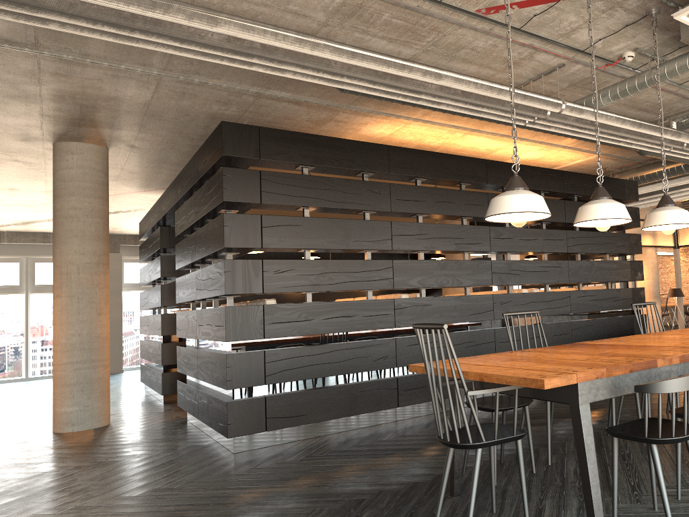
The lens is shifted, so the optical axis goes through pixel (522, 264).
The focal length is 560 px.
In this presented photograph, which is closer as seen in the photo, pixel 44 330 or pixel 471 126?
pixel 471 126

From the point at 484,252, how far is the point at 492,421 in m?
3.20

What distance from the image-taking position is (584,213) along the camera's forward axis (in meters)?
3.32

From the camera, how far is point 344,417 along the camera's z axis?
512cm

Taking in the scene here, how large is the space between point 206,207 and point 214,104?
0.97 m

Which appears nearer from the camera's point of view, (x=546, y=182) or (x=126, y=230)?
(x=546, y=182)

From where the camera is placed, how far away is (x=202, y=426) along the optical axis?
5517 millimetres

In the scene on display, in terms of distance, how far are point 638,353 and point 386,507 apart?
5.43 feet

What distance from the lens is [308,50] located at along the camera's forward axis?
3.41 m

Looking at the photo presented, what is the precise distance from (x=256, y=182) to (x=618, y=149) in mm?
4685

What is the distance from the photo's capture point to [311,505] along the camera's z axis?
10.6 ft

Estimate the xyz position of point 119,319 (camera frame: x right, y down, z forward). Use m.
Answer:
(-8.99, 1.23, 12.50)

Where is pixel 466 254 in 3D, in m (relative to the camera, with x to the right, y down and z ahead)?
(-0.62, -0.10, 6.27)

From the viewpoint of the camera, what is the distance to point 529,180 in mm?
6806

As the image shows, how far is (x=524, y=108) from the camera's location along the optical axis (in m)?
4.73

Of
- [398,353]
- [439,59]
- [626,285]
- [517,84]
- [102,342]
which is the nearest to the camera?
[439,59]

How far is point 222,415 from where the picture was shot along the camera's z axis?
4.65 metres

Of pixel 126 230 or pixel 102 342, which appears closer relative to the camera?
pixel 102 342

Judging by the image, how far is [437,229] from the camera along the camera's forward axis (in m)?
5.91

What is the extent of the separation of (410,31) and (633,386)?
297 centimetres

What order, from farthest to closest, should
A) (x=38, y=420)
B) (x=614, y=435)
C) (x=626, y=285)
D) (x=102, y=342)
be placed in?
1. (x=626, y=285)
2. (x=38, y=420)
3. (x=102, y=342)
4. (x=614, y=435)

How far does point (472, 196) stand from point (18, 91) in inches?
160

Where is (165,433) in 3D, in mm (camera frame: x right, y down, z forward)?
(-3529, 1673, 5543)
